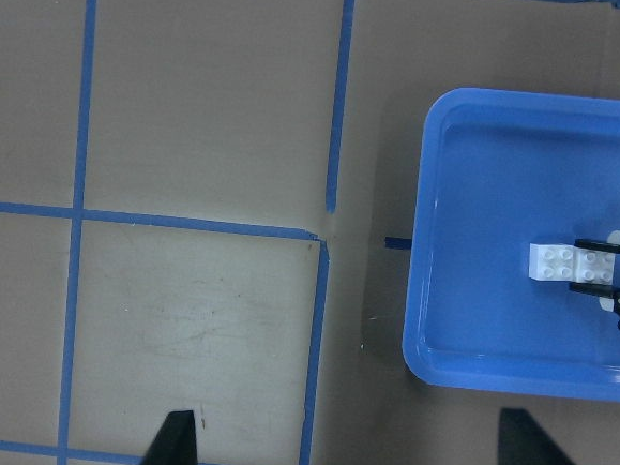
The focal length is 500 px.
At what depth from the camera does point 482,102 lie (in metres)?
0.432

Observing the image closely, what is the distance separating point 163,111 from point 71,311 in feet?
0.704

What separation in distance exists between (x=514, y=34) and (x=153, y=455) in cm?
47.1

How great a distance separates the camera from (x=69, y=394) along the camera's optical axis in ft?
1.615

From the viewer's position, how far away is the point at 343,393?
1.581 feet

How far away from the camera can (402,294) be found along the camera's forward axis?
0.474m

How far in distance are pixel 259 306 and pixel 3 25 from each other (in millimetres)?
364

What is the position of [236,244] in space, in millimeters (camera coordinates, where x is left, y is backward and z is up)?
(71, -477, -12)

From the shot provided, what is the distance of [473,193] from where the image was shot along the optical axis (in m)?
0.465

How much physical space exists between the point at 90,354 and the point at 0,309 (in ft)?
0.326

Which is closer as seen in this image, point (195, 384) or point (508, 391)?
point (508, 391)

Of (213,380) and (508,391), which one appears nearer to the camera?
(508,391)

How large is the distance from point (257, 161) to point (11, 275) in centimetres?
26.8

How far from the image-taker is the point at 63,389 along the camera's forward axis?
0.492 m

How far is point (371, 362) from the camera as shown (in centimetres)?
47.9

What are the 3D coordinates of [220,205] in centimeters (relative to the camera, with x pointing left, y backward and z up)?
(8.6, -47.6, 2.6)

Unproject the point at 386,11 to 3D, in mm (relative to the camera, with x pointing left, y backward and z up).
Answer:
(-71, -460, 205)

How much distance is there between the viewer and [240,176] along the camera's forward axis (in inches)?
18.63

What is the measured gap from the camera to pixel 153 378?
0.488m

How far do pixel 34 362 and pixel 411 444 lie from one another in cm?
38.0
